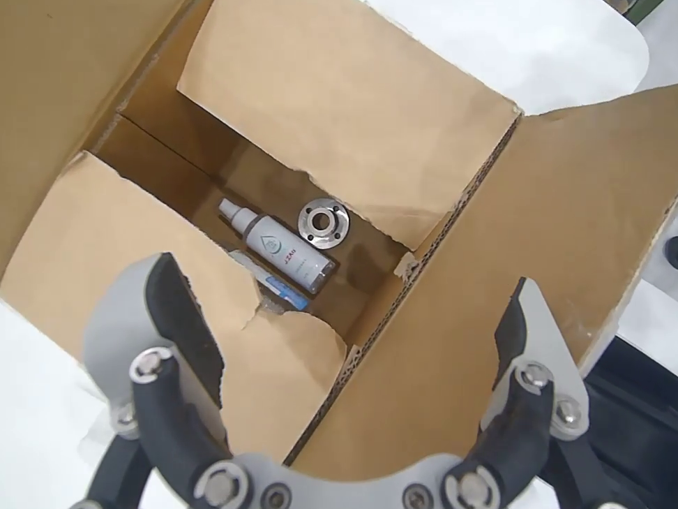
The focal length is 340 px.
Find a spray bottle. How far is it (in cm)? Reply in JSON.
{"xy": [279, 248], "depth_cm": 32.1}
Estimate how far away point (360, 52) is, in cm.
22.4
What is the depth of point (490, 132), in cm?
21.2
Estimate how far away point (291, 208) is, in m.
0.372
